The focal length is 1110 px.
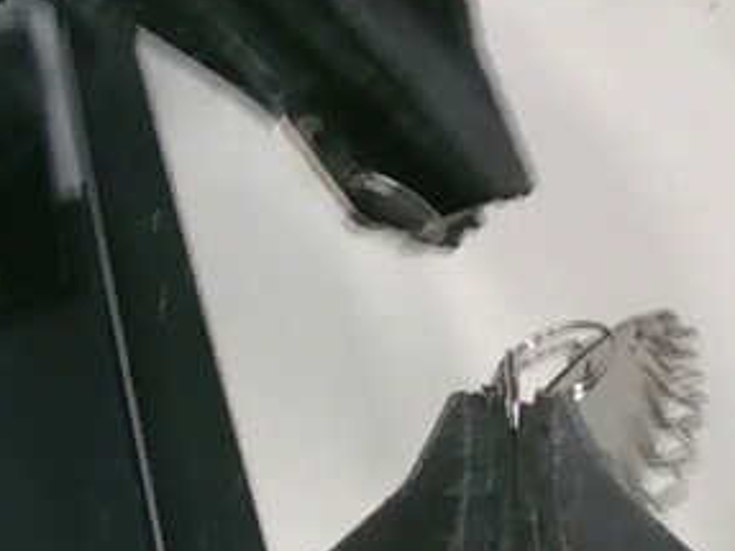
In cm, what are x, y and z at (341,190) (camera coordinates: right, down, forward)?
(-0.3, -1.3, 17.4)

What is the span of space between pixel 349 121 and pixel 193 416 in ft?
0.912

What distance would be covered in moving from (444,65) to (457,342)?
25.6 centimetres

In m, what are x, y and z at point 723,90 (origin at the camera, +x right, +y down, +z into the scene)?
(0.166, -0.086, 0.497)

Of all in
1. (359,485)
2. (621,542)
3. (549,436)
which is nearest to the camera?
(621,542)

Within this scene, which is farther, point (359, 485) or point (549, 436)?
point (359, 485)

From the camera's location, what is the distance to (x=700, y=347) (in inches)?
16.06

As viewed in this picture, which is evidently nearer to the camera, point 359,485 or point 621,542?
point 621,542

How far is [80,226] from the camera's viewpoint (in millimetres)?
509

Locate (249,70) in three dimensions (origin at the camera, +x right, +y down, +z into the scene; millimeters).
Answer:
(-17, -31, 171)

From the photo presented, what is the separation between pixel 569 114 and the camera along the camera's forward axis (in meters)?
0.504

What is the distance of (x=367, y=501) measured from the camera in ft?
1.292

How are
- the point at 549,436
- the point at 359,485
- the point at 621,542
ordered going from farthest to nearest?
the point at 359,485 → the point at 549,436 → the point at 621,542

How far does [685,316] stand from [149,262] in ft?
0.745

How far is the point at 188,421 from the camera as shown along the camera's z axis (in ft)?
1.415

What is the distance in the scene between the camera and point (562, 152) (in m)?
0.488

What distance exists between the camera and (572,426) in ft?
0.405

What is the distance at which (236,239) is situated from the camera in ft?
1.605

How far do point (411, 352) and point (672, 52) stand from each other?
8.21 inches

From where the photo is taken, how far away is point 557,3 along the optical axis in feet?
1.829

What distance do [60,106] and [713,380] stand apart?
1.139ft

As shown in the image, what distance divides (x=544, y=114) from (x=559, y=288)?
105 mm
